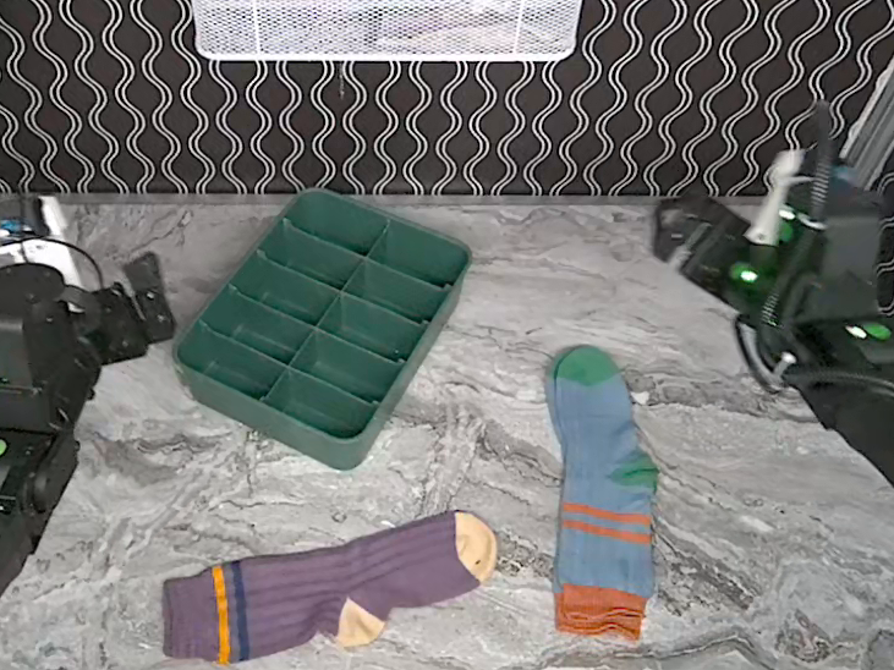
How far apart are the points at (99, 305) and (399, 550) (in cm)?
41.0
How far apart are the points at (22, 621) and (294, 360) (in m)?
0.369
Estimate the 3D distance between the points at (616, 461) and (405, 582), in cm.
26.7
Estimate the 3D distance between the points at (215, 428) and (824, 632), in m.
0.644
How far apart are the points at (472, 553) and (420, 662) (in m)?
0.117
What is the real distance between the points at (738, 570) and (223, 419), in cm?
55.7
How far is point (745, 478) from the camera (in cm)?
98.9
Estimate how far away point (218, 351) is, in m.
1.014
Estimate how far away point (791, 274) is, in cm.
64.1
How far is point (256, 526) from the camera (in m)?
0.940
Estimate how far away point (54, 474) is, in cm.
57.6
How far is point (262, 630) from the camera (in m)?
0.865
